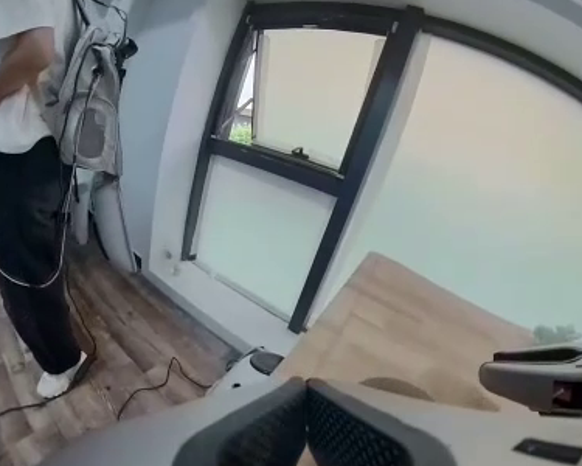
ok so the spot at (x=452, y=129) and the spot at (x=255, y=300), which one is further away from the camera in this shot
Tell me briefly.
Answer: Probably the spot at (x=255, y=300).
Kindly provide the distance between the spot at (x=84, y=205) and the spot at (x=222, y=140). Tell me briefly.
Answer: 107.7 centimetres
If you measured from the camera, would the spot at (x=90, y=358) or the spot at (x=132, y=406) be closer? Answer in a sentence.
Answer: The spot at (x=132, y=406) sits closer.
